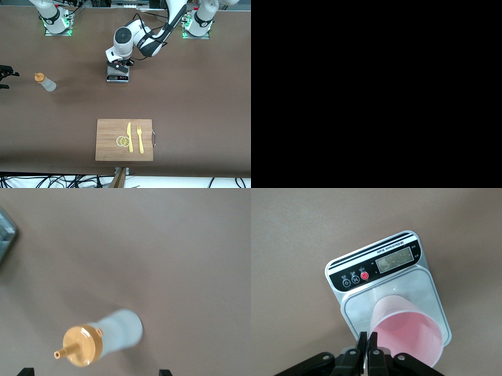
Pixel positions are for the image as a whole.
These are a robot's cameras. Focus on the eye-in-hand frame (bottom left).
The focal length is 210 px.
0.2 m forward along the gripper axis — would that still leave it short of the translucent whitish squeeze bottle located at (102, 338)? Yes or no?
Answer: No.
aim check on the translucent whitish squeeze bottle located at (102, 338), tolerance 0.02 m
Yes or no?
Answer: Yes.
